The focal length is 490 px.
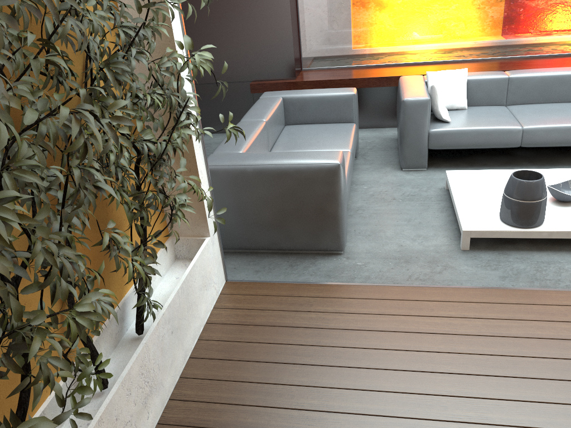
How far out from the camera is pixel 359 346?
2.50 metres

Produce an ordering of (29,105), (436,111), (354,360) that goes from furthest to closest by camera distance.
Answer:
(436,111) > (354,360) > (29,105)

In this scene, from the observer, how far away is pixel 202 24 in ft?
17.8

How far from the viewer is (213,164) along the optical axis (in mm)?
3180

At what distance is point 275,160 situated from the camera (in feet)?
10.2

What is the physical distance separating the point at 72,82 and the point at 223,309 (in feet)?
5.19

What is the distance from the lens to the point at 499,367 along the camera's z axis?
2.29 meters

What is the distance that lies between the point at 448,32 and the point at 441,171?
6.65 ft

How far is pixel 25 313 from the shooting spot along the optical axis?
1275 mm

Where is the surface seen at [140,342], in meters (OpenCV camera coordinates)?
(-0.67, 0.60, 2.30)

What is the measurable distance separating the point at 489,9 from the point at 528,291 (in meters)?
3.76

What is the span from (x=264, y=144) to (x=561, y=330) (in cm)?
238

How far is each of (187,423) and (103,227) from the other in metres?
0.94

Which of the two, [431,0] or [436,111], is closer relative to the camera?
[436,111]

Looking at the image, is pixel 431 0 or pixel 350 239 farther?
pixel 431 0

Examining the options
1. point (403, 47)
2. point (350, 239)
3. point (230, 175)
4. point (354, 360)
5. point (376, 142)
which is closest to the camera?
point (354, 360)

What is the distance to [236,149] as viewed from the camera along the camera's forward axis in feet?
11.1

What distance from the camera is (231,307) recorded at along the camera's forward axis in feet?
9.43

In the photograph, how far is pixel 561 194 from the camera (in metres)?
3.28

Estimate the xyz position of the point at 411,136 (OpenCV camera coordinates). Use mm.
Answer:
(1091, -675, 4292)

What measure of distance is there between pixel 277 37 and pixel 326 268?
3173mm

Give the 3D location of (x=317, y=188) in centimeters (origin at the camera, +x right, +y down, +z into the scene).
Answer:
(20, -16, 308)

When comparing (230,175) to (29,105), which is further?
(230,175)
